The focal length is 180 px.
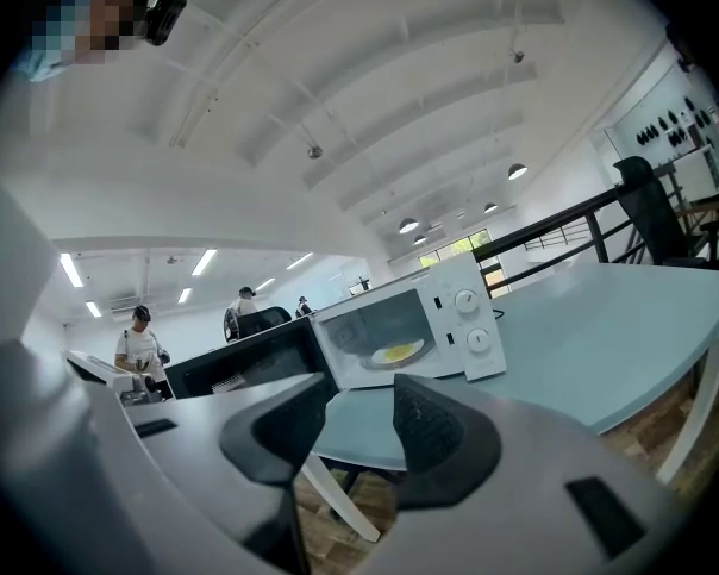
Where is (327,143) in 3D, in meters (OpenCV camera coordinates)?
(-0.539, -2.511, 2.592)

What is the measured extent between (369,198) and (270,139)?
2.799 meters

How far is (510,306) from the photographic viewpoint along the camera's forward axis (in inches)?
22.78

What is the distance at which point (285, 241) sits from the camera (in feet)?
9.216

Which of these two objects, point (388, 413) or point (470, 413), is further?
point (388, 413)

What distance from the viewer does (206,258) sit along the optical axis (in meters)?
3.012

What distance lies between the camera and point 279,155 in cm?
242.6

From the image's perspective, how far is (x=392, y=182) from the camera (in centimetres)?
402.4

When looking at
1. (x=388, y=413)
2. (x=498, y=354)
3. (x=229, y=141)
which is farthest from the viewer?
(x=229, y=141)

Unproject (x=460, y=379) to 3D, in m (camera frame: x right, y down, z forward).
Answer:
(0.219, 0.200, 0.340)

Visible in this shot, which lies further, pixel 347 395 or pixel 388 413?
pixel 347 395

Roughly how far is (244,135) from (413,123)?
116.48 inches

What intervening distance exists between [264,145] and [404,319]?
3.160 m

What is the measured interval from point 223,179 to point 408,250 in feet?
18.252

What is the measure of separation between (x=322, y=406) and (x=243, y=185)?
325.5cm

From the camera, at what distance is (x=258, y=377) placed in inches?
13.46

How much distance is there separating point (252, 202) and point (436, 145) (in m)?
3.976

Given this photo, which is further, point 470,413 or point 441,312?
point 441,312

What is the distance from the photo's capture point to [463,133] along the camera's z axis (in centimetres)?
295.6

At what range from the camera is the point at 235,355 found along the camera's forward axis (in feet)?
1.016

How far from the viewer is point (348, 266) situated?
5.638 m

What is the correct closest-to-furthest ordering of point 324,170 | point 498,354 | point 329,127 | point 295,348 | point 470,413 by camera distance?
point 470,413 → point 498,354 → point 295,348 → point 329,127 → point 324,170

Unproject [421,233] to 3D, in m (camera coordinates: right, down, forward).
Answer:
(2.126, -1.811, 5.778)
